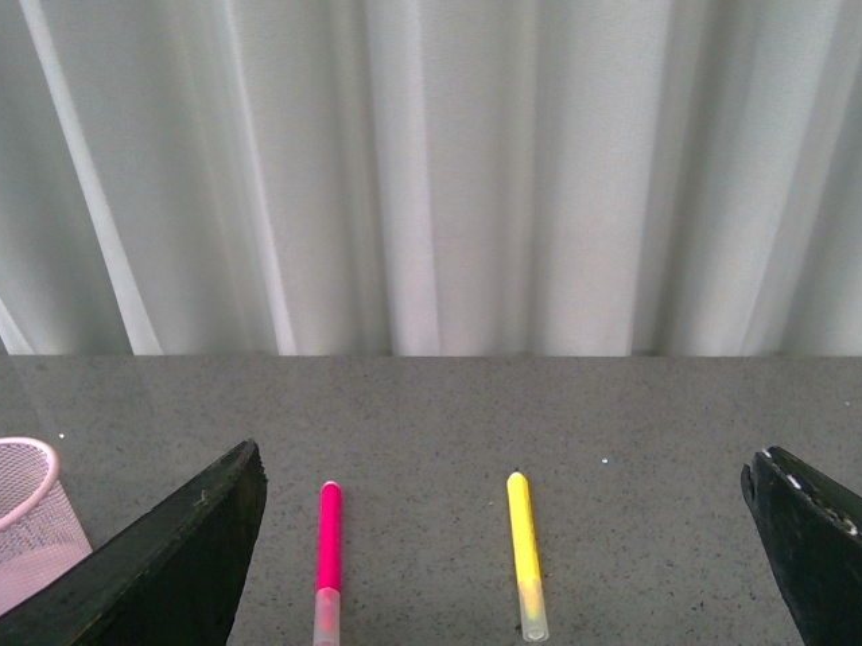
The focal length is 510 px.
How much should the end effector move right or left, up or down, and forward or back to get to the pink pen at x=327, y=598? Answer in a sentence. Shift 8.6 cm left, 23.8 cm down and 12.0 cm forward.
